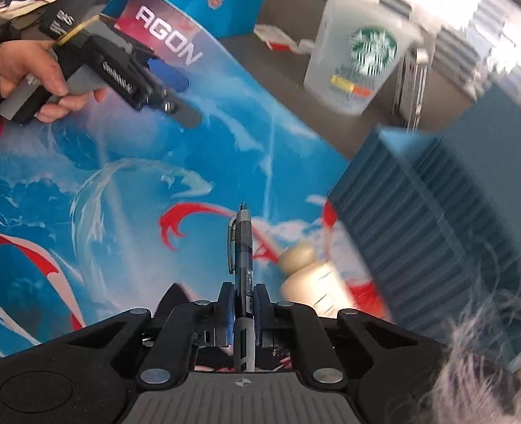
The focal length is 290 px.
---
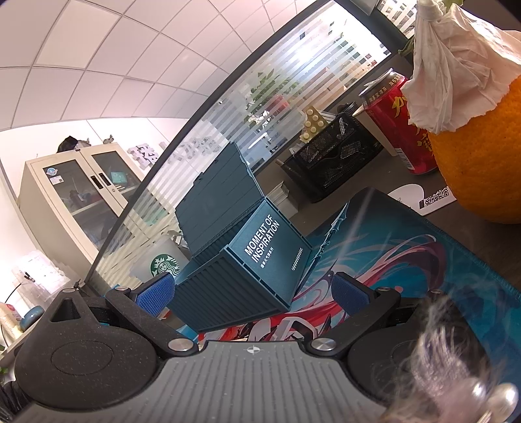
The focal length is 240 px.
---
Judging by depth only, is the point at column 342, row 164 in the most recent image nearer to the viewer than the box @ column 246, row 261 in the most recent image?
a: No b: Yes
a: No
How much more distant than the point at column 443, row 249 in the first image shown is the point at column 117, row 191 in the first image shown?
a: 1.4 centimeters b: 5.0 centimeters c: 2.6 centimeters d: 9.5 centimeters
b: 5.0 centimeters
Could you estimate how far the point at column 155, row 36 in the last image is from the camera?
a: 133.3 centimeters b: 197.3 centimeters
b: 197.3 centimeters
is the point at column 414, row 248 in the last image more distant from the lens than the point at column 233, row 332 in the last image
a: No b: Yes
a: No
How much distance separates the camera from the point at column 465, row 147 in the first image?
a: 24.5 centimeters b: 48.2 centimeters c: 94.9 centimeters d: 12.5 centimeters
a: 24.5 centimeters
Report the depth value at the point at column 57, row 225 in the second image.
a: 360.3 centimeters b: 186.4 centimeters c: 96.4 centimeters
c: 96.4 centimeters
